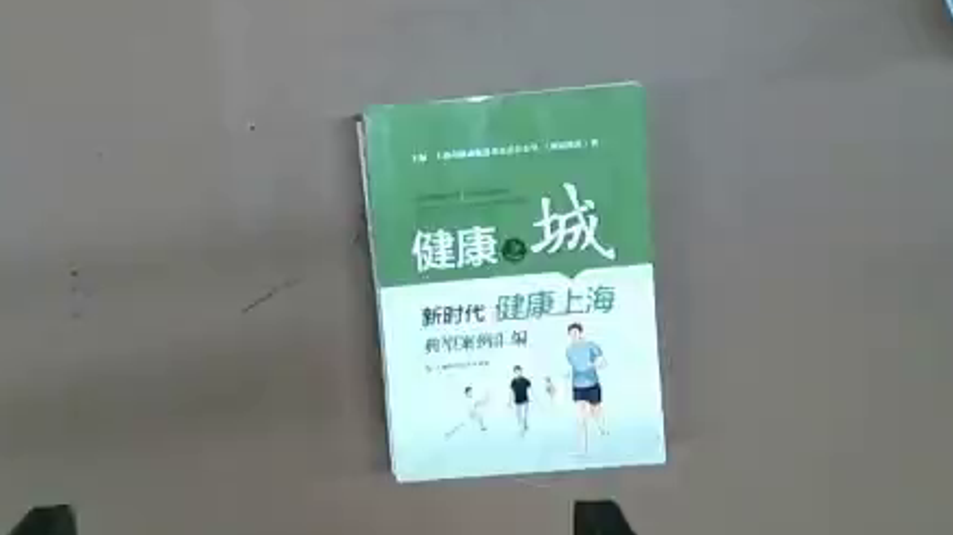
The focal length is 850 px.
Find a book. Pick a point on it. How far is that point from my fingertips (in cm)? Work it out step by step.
Where the fingertips would meet: at (333, 507), depth ≈ 15.6 cm
Book: at (510, 203), depth ≈ 52.2 cm
Forward = object depth - fingertip depth = 52.2 - 15.6 = 36.6 cm
Right of the fingertips ≈ 8.9 cm
Down from the fingertips ≈ -6.0 cm
Straight-line distance = sqrt(forward^2 + right^2 + down^2) = sqrt(36.6^2 + 8.9^2 + (-6.0)^2) = 38.1 cm
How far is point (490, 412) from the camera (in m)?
0.53
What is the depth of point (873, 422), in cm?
57.5
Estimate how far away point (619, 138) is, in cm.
51.8
